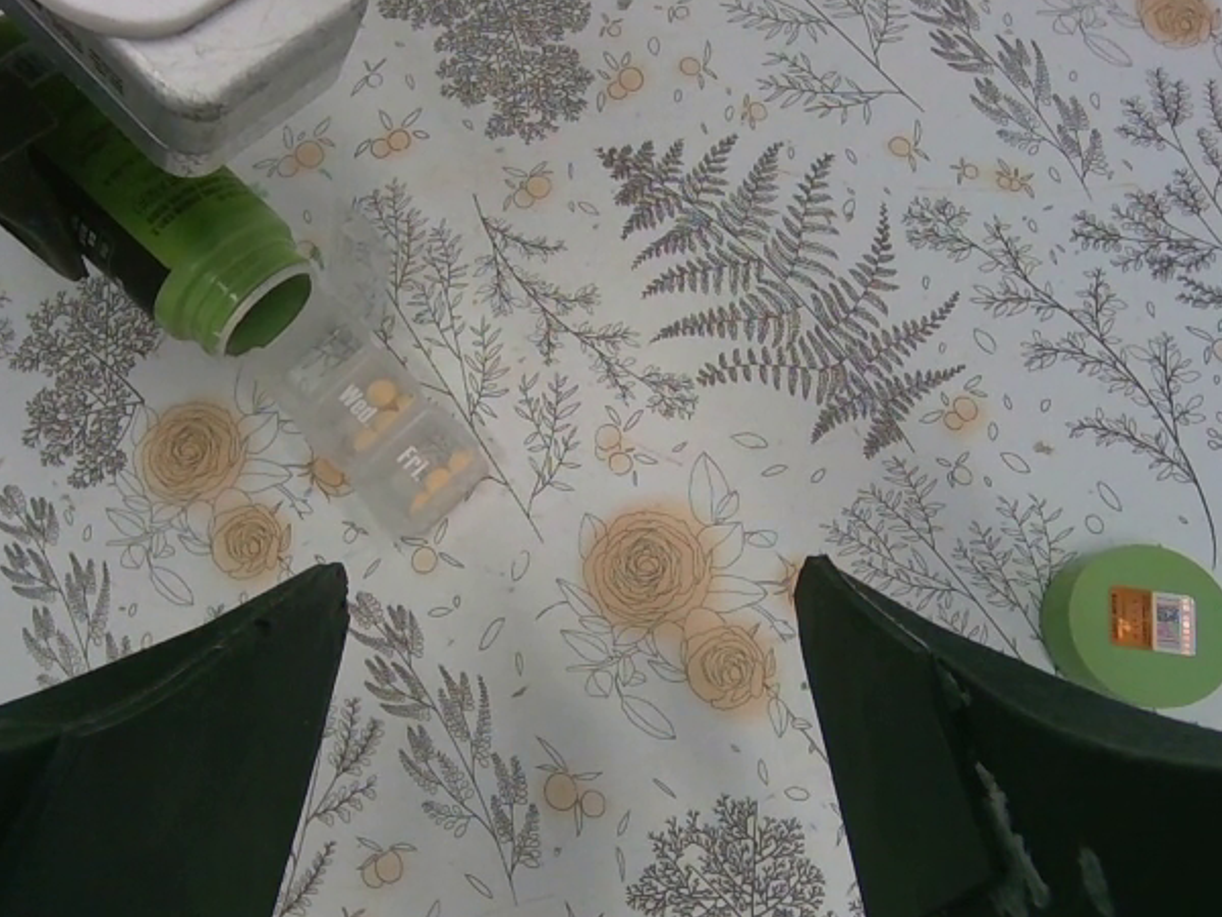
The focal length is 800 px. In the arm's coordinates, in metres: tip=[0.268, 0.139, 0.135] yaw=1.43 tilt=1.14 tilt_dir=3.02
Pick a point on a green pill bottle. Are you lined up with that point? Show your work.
Green pill bottle: pixel (200, 251)
Going straight down, the gripper lands at: (595, 634)
Offset right in the picture ≈ -0.107 m
Offset up in the picture ≈ 0.098 m
Picture right, in the arm's axes = (cos(yaw), sin(yaw)) = (cos(1.43), sin(1.43)) = (0.140, 0.990)
Picture up, in the arm's axes = (-sin(yaw), cos(yaw)) = (-0.990, 0.140)
Move = offset right × picture right + offset up × picture up = -0.107 × (0.140, 0.990) + 0.098 × (-0.990, 0.140) = (-0.112, -0.092) m
Target = tip + move = (0.268, 0.139) + (-0.112, -0.092) = (0.156, 0.047) m
Length of the move = √((-0.112)² + (-0.092)²) = 0.145 m
Lined up (within 0.02 m)? 0.145 ≥ 0.02, so no
